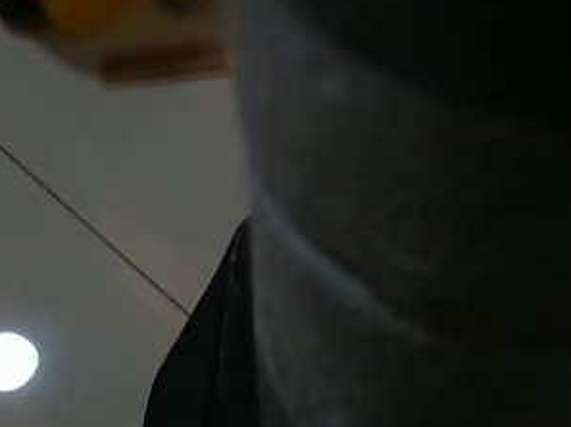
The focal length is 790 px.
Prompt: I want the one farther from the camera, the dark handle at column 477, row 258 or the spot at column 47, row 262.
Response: The spot at column 47, row 262 lies farther out.

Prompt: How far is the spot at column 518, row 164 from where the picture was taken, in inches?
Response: The camera is 1.8 inches from the spot at column 518, row 164.

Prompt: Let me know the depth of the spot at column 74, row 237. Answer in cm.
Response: About 80.2 centimeters from the camera.

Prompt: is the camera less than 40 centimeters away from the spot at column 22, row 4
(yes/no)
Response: no

